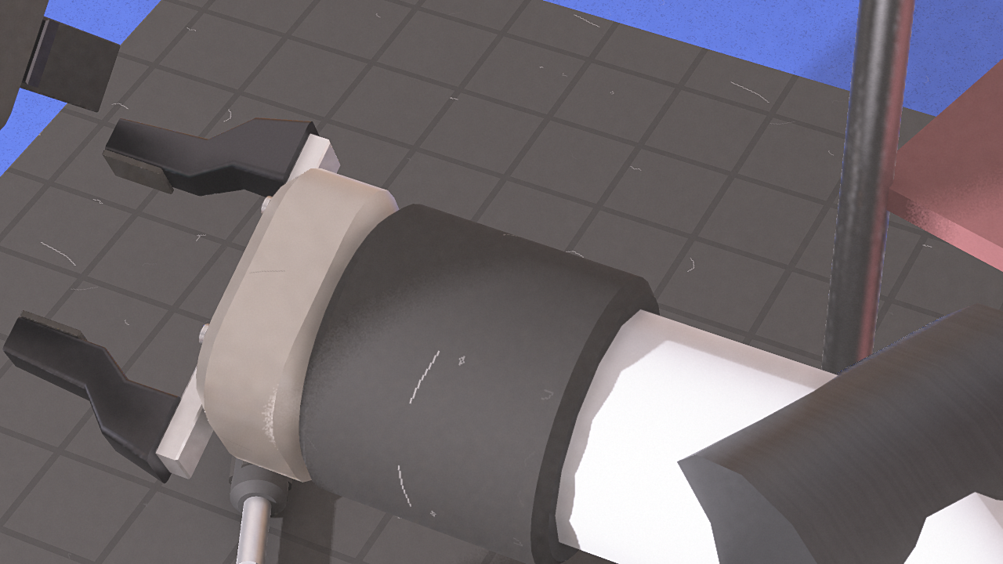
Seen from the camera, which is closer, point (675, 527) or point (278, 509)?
point (675, 527)

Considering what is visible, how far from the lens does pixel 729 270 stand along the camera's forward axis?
105.4cm

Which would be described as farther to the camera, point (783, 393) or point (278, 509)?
point (278, 509)

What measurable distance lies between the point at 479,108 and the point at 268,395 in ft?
1.607

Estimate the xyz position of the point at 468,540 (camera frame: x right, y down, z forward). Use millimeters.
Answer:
(-7, 59, 650)

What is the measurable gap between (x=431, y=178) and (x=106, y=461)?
0.182 meters

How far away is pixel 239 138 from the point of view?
0.689 meters

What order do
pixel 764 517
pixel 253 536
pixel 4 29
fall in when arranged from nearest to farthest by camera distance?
1. pixel 764 517
2. pixel 4 29
3. pixel 253 536

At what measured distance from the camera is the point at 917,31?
2564mm

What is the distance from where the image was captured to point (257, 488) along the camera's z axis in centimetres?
95.4

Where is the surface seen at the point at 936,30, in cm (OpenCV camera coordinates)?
(38.9, -22.6, 256.5)

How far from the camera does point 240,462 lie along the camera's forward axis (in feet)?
3.158

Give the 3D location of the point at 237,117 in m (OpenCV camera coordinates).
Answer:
(-0.103, -0.064, 1.117)

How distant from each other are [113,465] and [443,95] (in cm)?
22.6

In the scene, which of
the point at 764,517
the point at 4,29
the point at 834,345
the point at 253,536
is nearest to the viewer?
the point at 764,517

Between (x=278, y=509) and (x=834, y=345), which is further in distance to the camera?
(x=278, y=509)

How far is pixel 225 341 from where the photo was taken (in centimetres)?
64.4

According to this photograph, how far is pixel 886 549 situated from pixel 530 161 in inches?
20.57

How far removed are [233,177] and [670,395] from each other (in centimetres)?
13.2

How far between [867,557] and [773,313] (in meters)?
0.452

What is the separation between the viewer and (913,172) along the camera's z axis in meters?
0.701

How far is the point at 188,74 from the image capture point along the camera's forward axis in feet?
3.728

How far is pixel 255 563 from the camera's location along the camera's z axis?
3.067ft
